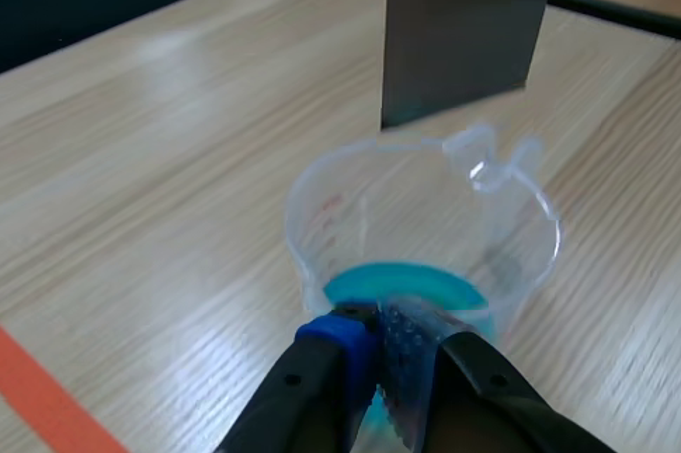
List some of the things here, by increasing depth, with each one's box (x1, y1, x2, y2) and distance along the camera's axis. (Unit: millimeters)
clear plastic cup: [285, 125, 560, 344]; 234 mm
teal liquid: [324, 262, 487, 429]; 249 mm

